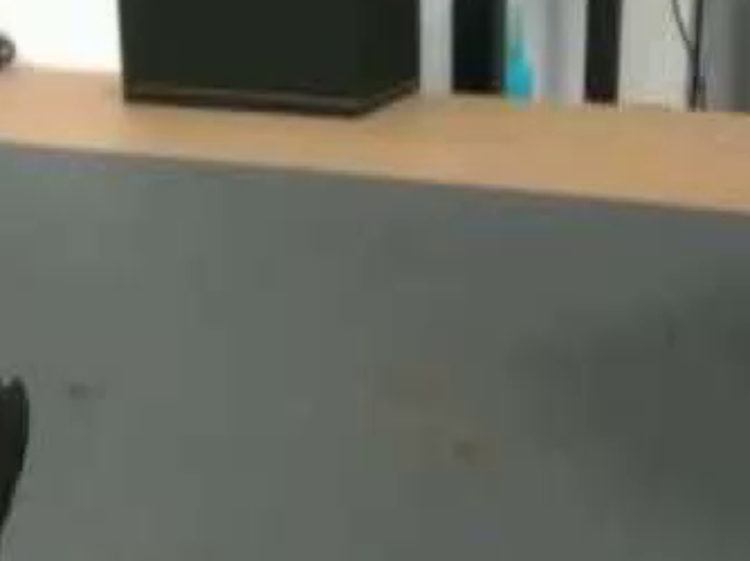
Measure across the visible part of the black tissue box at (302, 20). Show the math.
Actual size ≈ 22.6 cm
Opposite edges: (120, 20), (418, 20)
Size in the image = 418 - 120 = 298 px
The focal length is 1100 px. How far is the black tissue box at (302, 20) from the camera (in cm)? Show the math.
Depth = focal length * actual size / size in the image = 1100 * 22.6 / 298 = 83.4 cm
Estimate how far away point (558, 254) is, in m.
0.52
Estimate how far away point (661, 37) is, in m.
1.91
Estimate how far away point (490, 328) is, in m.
0.44
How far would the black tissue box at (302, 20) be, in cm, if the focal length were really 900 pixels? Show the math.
Depth = focal length * actual size / size in the image = 900 * 22.6 / 298 = 68.3 cm
